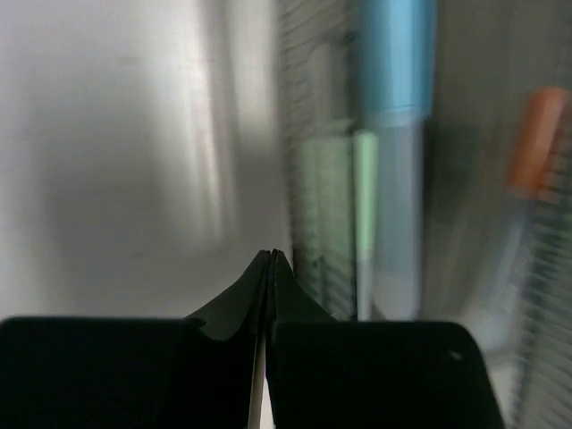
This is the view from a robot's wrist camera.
Along the viewing direction, how far away is the spot at [310, 300], in mm? Roughly is fine. Answer in a sentence.
In this image, the depth of the spot at [310, 300] is roughly 92mm.
Is the camera closer to the spot at [441, 68] than to the spot at [50, 192]?
no
What is the distance between the camera and the spot at [27, 175], in mm? Roughly is fine. Answer in a sentence.
The spot at [27, 175] lies at roughly 151mm from the camera.
Can you tell how far the spot at [139, 262] is from the camera, in mm? Roughly is fine. Answer in a sentence.
Looking through the camera, the spot at [139, 262] is about 175mm away.
Find the distance between the spot at [310, 300] and the spot at [441, 68]. Answer in mm. Roughly is fine. Answer in a sentence.
distance from the spot at [310, 300] to the spot at [441, 68] is roughly 166mm
how far is the spot at [139, 262] from the spot at [112, 134] in real life
Answer in mm. Roughly is fine. Answer in a sentence.
Between the spot at [112, 134] and the spot at [139, 262], the distance is 63mm.
I'm trying to figure out if the spot at [112, 134] or the spot at [257, 215] is closer to the camera. Which? Answer in a sentence.
Between the spot at [112, 134] and the spot at [257, 215], the one that comes first in depth is the spot at [112, 134].
